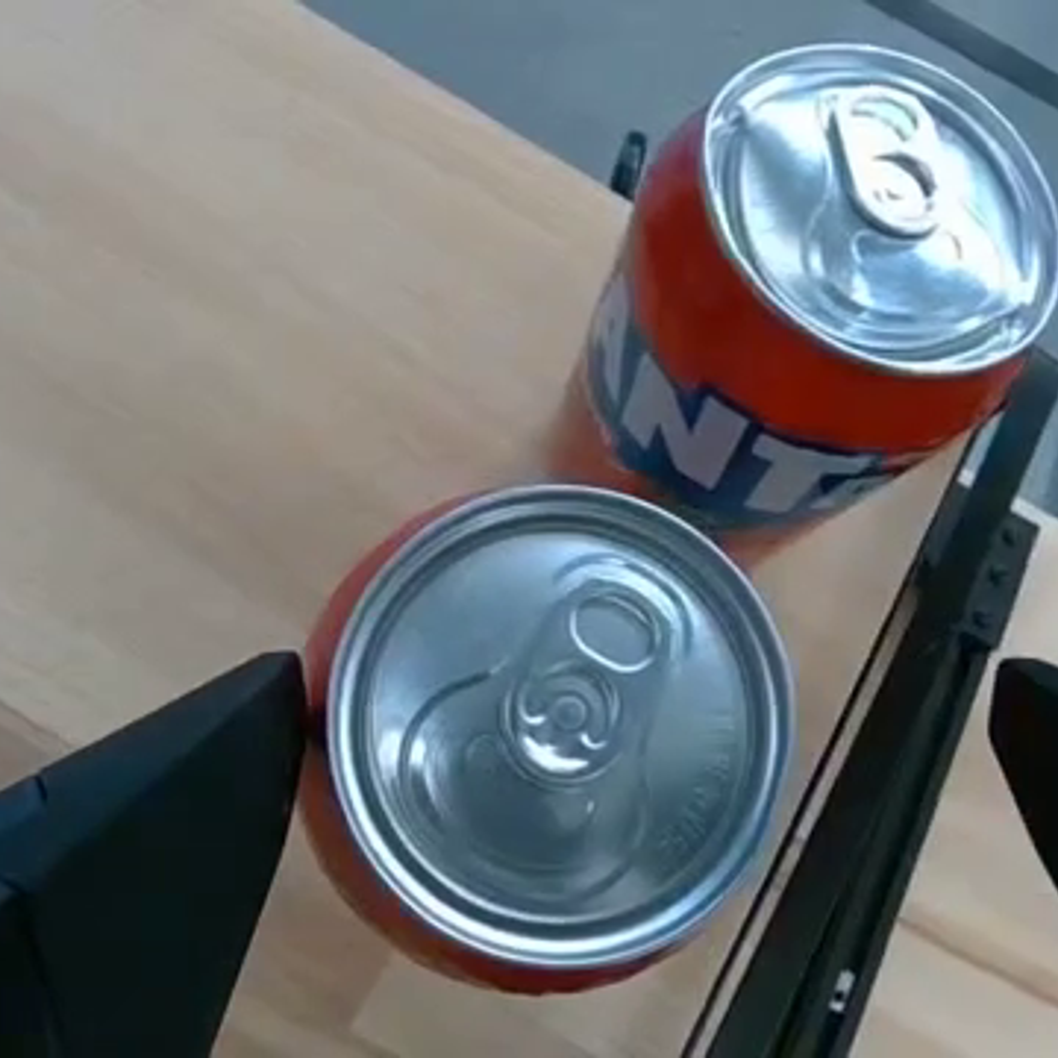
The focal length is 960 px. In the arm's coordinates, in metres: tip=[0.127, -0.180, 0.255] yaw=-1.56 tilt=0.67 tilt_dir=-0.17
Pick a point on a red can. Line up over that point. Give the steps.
Red can: at (836, 289)
Spot straight below the gripper: (666, 696)
Error right in the picture ≈ 0.024 m
Error up in the picture ≈ 0.055 m
Picture right, in the arm's axes = (cos(yaw), sin(yaw)) = (cos(-1.56), sin(-1.56)) = (0.011, -1.000)
Picture up, in the arm's axes = (-sin(yaw), cos(yaw)) = (1.000, 0.011)
Move = error right · picture right + error up · picture up = 0.024 · (0.011, -1.000) + 0.055 · (1.000, 0.011) = (0.055, -0.023) m
Target = tip + move = (0.127, -0.180) + (0.055, -0.023) = (0.182, -0.203) m
Length of the move = √(0.055² + (-0.023)²) = 0.060 m
Lined up before moving (within 0.02 m)? 0.060 ≥ 0.02, so no
